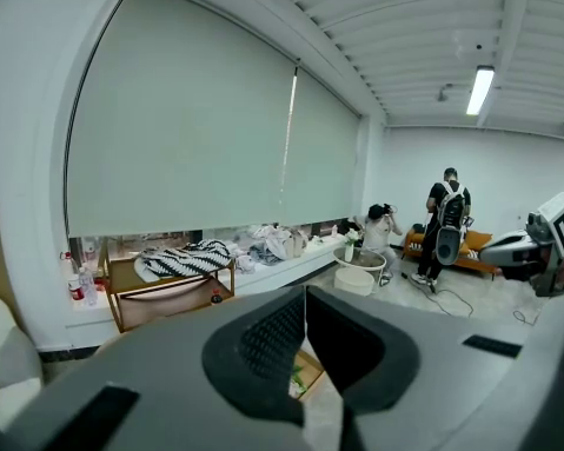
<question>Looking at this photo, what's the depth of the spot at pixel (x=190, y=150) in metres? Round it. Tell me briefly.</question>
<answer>About 1.1 meters from the camera.</answer>
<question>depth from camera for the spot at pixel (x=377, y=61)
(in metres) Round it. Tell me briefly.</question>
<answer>1.5 meters from the camera.</answer>
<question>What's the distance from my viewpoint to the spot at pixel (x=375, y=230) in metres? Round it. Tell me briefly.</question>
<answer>It's roughly 2.2 meters from the lens.</answer>
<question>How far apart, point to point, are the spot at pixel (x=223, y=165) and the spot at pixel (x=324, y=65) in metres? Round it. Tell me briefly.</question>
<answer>They're about 1.7 meters apart.</answer>
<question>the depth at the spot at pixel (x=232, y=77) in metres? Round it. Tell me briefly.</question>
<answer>The spot at pixel (x=232, y=77) sits about 1.1 meters away.</answer>
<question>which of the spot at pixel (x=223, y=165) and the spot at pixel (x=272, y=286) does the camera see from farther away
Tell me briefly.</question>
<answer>The more distant is the spot at pixel (x=272, y=286).</answer>
